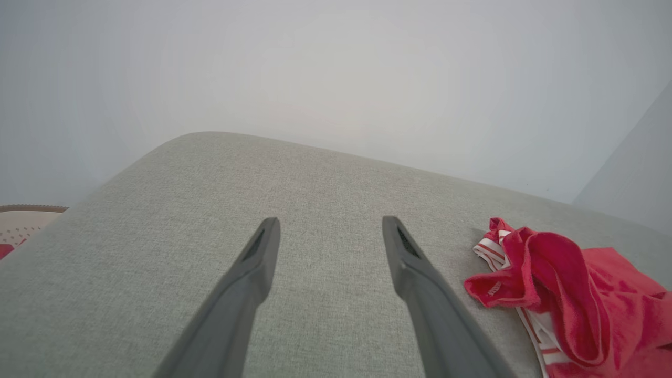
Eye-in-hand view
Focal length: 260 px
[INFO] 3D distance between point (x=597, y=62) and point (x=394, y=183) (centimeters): 55.2
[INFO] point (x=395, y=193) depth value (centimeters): 34.3
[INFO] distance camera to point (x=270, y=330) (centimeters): 17.7
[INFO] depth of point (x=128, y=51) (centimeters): 47.0
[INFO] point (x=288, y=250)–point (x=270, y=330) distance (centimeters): 7.3
